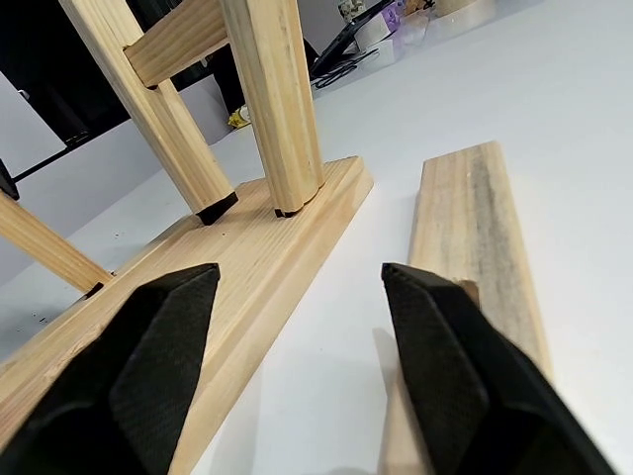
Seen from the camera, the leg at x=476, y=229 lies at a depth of 12.5 centimeters.
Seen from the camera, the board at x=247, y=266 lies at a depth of 16.3 centimeters.
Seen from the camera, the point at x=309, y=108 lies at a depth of 18.0 centimeters.
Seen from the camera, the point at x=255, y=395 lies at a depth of 12.8 centimeters.
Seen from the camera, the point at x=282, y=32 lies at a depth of 15.5 centimeters.
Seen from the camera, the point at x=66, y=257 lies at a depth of 24.2 centimeters.
